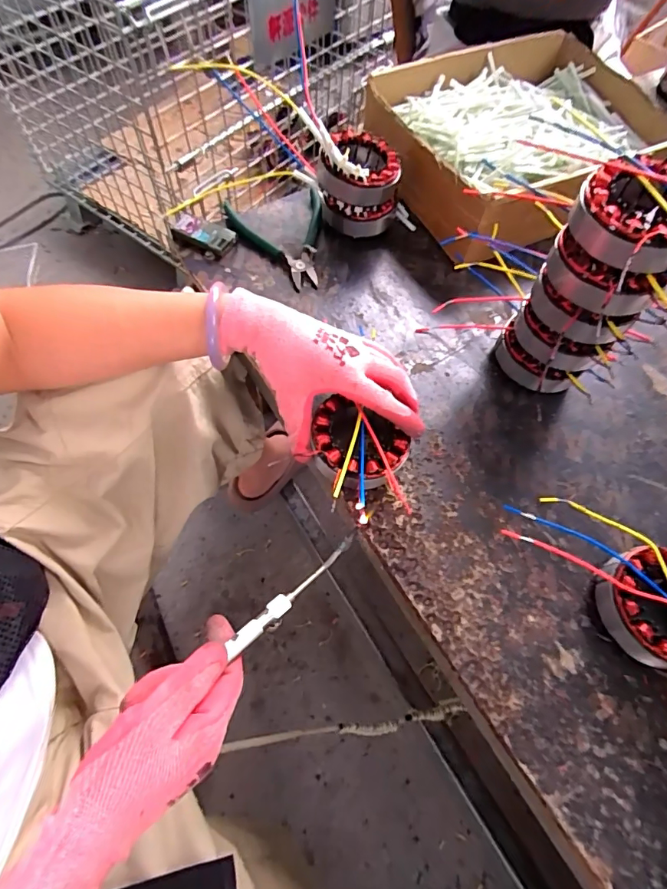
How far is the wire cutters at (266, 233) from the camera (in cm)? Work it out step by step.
Edges: (298, 190), (298, 292)
True span: about 11.7 cm
Span in the image = 292 - 190 = 102 px
Focal length: about 460 px
Depth = focal length * true span / span in the image = 460 * 11.7 / 102 = 52.8 cm
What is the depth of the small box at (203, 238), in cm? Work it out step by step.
Edges: (170, 223), (231, 248)
True span: about 7.6 cm
Span in the image = sqrt((231 - 170)^2 + (248 - 223)^2) = 66 px
Depth = focal length * true span / span in the image = 460 * 7.6 / 66 = 53.0 cm
